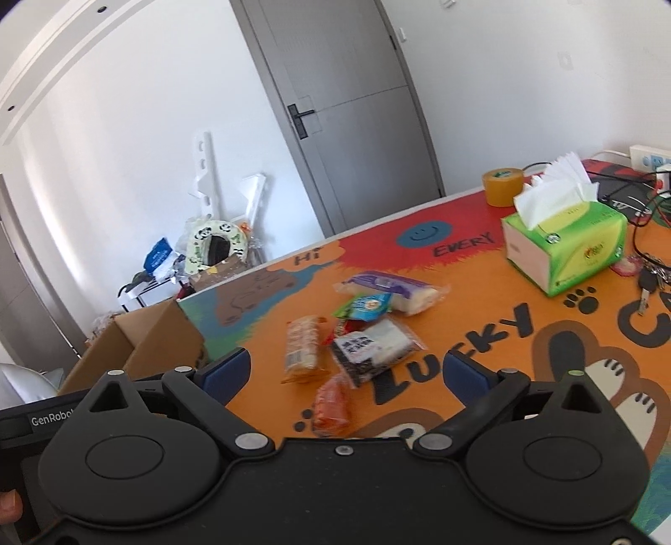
Out of the green tissue box at pixel (564, 243) and the spot at (453, 90), the one further from the camera is the spot at (453, 90).
The camera's distance to the spot at (133, 178) comes out to 5.7 feet.
The z-distance from the camera to the tape roll at pixel (503, 187) is 1.6 feet.
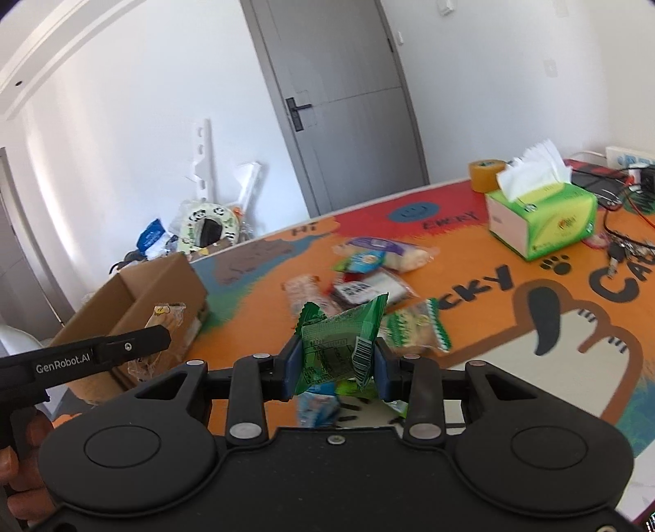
Out of the green snack packet at pixel (339, 340) and the green tissue box at pixel (540, 216), the one further from the camera is the green tissue box.
The camera's distance to the spot at (503, 356) comes out to 0.7 feet.
The z-distance from the camera to the spot at (440, 143) is 5.3 feet.
